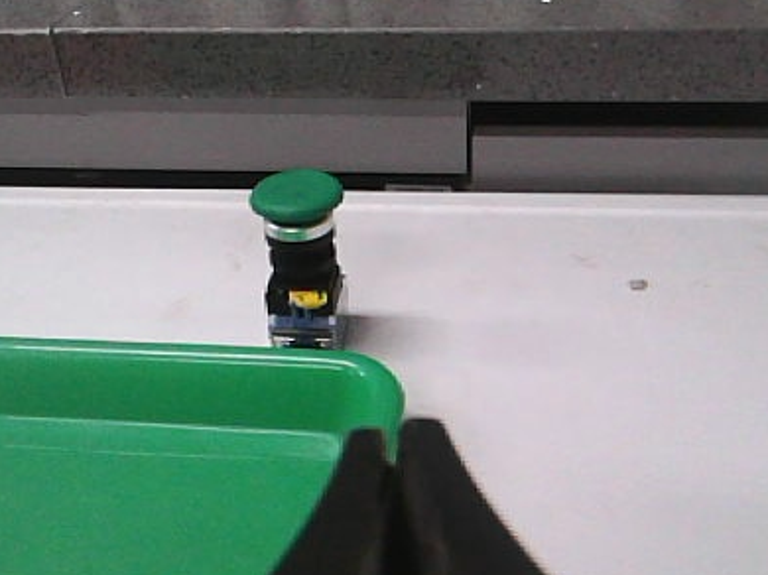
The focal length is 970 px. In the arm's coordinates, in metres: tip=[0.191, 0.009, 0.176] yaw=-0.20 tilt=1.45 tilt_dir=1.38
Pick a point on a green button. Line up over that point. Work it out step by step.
Green button: at (294, 197)
Going straight down, the gripper lands: below the image
Error right in the image ≈ -0.045 m
Error up in the image ≈ 0.264 m
Image right, in the arm's axes = (cos(yaw), sin(yaw)) = (cos(-0.20), sin(-0.20)) = (0.980, -0.199)
Image up, in the arm's axes = (-sin(yaw), cos(yaw)) = (0.199, 0.980)
Move = error right × image right + error up × image up = -0.045 × (0.980, -0.199) + 0.264 × (0.199, 0.980) = (0.008, 0.268) m
Target = tip + move = (0.191, 0.009) + (0.008, 0.268) = (0.199, 0.277) m
Length of the move = √(0.008² + 0.268²) = 0.268 m
Lined up to begin with (within 0.02 m)? 0.268 ≥ 0.02, so no
